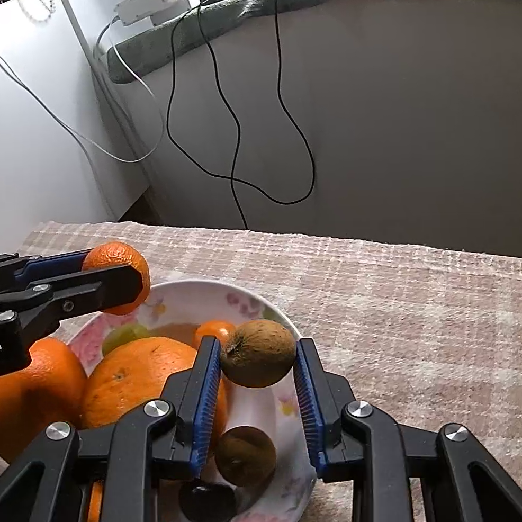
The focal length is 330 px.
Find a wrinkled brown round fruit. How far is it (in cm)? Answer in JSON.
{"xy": [259, 354], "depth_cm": 10.7}
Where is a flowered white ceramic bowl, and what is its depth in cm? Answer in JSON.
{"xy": [251, 300], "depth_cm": 17.6}
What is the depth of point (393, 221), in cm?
52.1
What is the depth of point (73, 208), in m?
0.54
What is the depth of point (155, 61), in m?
0.44
